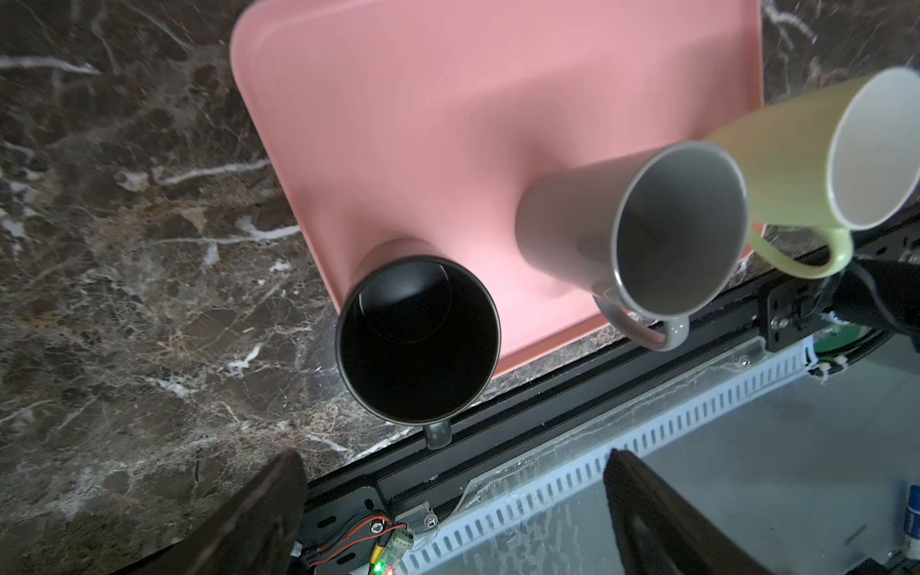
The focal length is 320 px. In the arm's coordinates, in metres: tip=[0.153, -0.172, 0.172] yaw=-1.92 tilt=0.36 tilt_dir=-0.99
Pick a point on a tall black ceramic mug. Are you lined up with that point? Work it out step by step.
Tall black ceramic mug: at (418, 343)
Where the gripper would land: (406, 320)
Offset right in the picture: about 0.009 m
Offset up in the picture: about -0.017 m
Picture right, in the arm's axes = (cos(yaw), sin(yaw)) = (cos(-1.92), sin(-1.92)) = (-0.342, -0.940)
Picture up, in the arm's axes = (-sin(yaw), cos(yaw)) = (0.940, -0.342)
Move = offset right * picture right + offset up * picture up = 0.009 * (-0.342, -0.940) + (-0.017) * (0.940, -0.342) = (-0.019, -0.003) m
Target = tip + move = (0.153, -0.172) + (-0.019, -0.003) = (0.134, -0.175) m
Distance to move = sqrt((-0.019)^2 + (-0.003)^2) = 0.019 m
Lined up (within 0.02 m)? 0.019 < 0.02, so yes
